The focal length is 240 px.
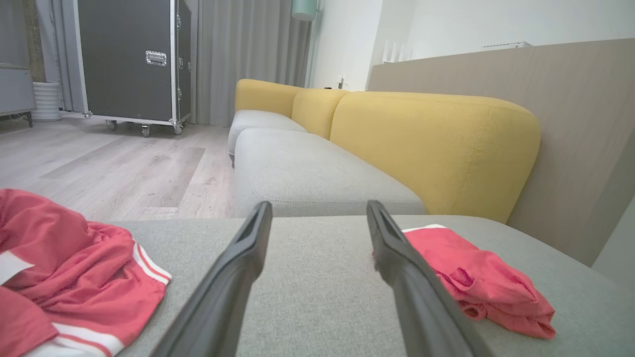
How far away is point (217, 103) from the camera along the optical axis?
320.6 cm

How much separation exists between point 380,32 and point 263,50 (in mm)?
1958

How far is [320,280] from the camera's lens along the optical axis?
0.282 metres

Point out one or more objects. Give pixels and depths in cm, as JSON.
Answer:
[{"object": "black wheeled flight case", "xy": [132, 64], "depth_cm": 194.3}]

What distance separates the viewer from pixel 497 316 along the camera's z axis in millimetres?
258

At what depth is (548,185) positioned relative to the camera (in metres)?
0.765

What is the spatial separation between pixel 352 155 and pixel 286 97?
1791 millimetres

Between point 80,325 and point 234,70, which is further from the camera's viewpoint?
point 234,70

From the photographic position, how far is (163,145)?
6.661ft

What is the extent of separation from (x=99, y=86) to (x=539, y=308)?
281.6 centimetres

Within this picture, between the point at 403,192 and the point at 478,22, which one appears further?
the point at 478,22

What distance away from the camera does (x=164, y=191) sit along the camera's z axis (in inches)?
49.64

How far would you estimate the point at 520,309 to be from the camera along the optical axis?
0.799 feet

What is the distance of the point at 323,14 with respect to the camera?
111.64 inches

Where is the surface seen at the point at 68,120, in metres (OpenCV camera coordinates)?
(-2.466, -0.685, 2.283)

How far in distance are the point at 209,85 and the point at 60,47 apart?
151.8 cm

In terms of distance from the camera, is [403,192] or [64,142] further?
[64,142]

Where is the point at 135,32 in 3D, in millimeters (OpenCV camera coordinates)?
(-1460, -1262, 1871)
